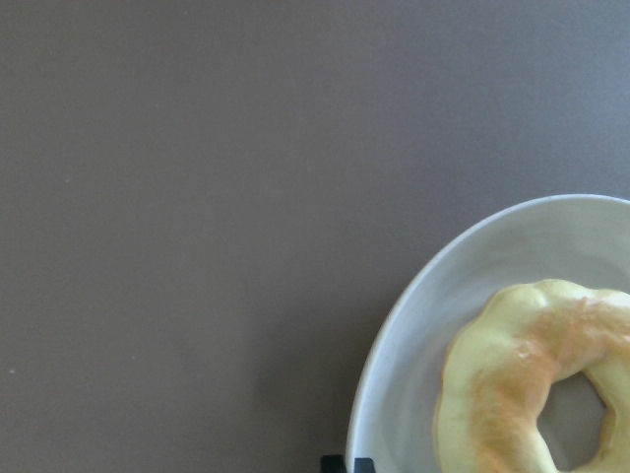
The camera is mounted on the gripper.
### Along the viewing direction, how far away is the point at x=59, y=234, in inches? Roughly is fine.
Somewhere near 6 inches.

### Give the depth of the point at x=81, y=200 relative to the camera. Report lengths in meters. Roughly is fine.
Somewhere near 0.16 meters.

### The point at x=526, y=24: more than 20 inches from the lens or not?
no

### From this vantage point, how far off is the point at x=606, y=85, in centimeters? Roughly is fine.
I'd say 21 centimeters.

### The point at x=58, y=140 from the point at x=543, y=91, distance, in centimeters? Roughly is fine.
Approximately 20 centimeters.

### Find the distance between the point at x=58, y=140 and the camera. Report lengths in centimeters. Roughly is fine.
It's roughly 16 centimeters from the lens.

